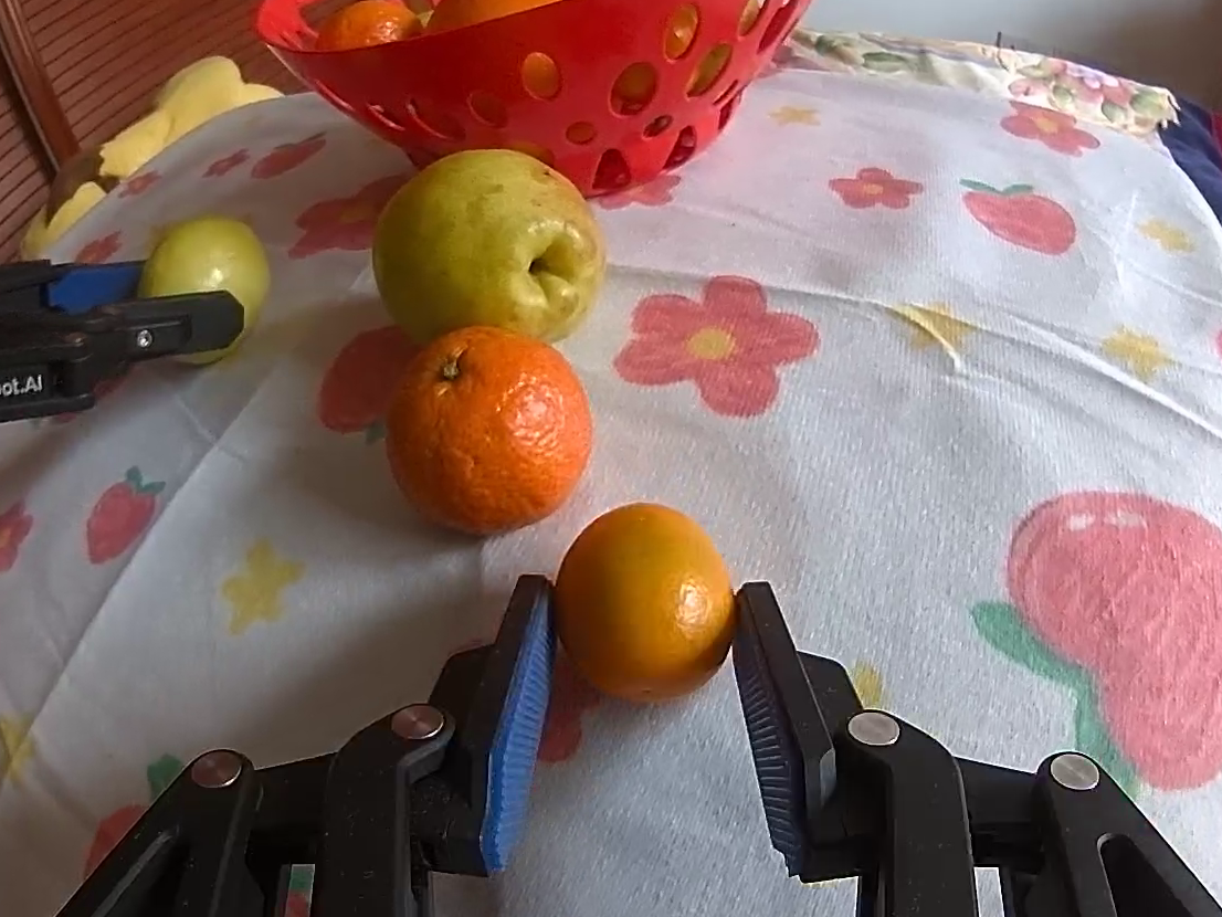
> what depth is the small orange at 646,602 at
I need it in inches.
Maybe 4.2 in.
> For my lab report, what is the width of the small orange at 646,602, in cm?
Something like 3.1 cm.
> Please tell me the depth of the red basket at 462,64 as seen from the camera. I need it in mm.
The camera is 166 mm from the red basket at 462,64.
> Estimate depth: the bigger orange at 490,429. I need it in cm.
Around 13.0 cm.
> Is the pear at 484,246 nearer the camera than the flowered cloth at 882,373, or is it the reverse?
The nearer one is the pear.
